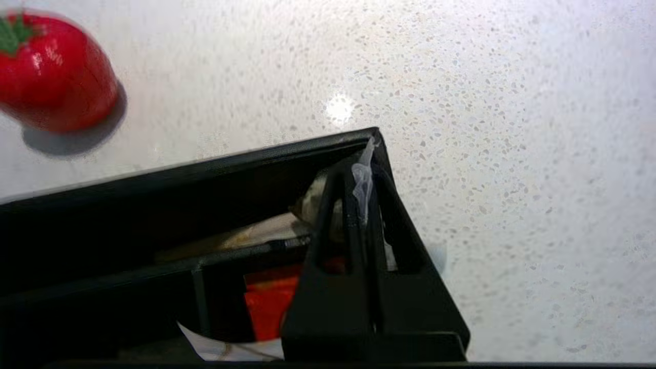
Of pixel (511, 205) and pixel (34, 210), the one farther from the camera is pixel (511, 205).
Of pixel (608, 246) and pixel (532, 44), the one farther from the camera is pixel (532, 44).
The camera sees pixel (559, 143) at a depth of 22.7 centimeters.
